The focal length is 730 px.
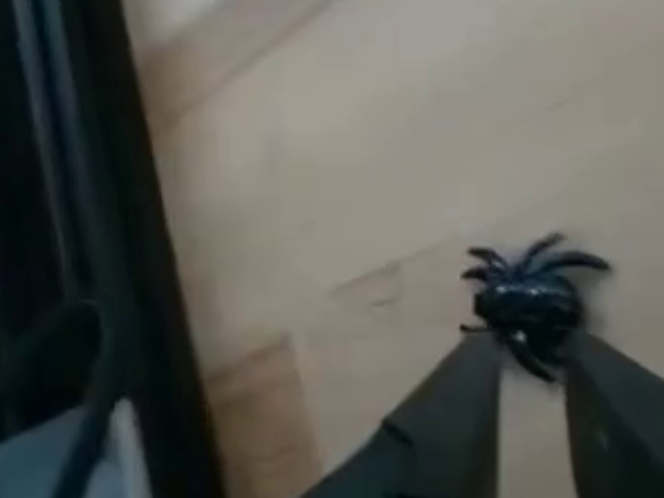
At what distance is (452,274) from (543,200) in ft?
0.084

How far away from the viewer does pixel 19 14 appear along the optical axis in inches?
9.03

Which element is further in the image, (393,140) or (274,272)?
(274,272)

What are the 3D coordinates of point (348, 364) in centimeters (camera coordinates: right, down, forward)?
(0.4, 2.6, 16.8)

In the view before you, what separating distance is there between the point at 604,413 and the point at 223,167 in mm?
139

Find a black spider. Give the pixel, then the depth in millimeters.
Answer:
(528, 286), 135 millimeters

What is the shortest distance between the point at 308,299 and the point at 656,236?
0.278 feet

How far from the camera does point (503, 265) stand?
0.461ft

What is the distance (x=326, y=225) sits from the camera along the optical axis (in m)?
0.174

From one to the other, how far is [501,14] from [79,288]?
0.427ft

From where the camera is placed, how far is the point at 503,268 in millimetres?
140

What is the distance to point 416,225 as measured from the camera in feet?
0.514

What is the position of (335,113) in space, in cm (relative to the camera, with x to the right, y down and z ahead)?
(0.1, -3.2, 17.3)

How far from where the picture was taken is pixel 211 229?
20.0 cm

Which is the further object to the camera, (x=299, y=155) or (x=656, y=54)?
(x=299, y=155)

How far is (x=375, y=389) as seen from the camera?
16.3 cm

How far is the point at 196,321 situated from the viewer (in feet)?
0.667

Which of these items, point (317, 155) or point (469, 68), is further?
point (317, 155)
